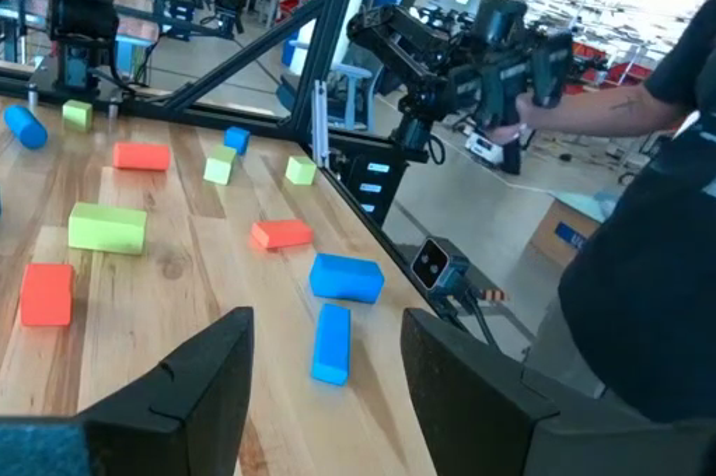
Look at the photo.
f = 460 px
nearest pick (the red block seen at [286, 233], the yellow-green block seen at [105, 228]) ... yellow-green block
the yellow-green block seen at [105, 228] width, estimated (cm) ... 4
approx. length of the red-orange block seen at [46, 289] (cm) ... 4
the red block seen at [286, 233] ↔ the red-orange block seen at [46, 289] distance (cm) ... 25
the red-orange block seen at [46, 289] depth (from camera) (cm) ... 30
